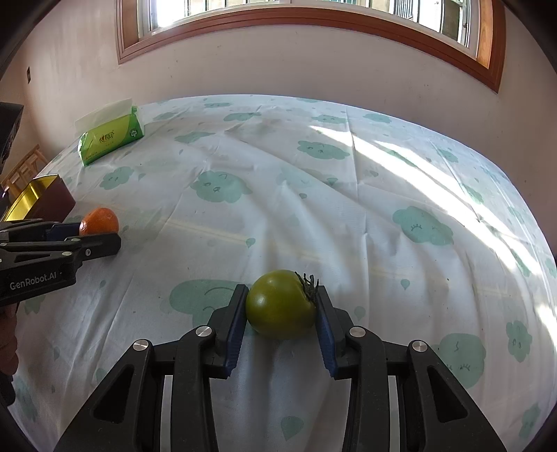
What depth does the camera see the spot at pixel (171,310) at?
119 millimetres
From the camera, how far is the spot at pixel (384,244)?
153 millimetres
Determine the distance from the spot at pixel (171,310) to the spot at pixel (359,316).
118 millimetres
At what distance from the camera does the spot at pixel (340,224) appear?
166 millimetres
Which of the two, the spot at pixel (359,316) or the spot at pixel (235,389), is further from the camera?
the spot at pixel (359,316)
Tell me how far into the scene the spot at pixel (331,106) sits, measured from the camera.
390 millimetres
